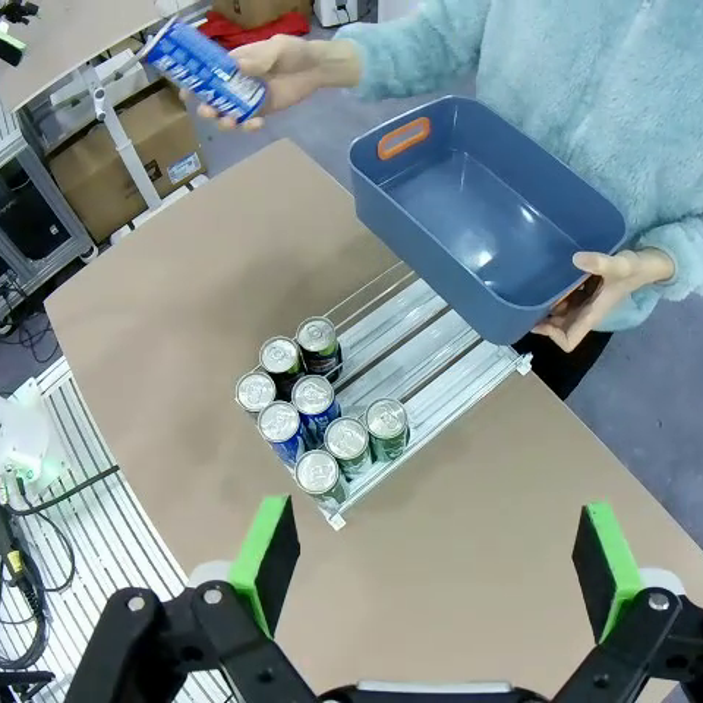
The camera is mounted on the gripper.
The green can at (385, 418) measures 2 inches across.
The depth of the blue can at (314, 394) is 25 inches.
The depth of the blue bin at (485, 213) is 25 inches.
In camera coordinates, the green can at (385, 418) has a depth of 24 inches.
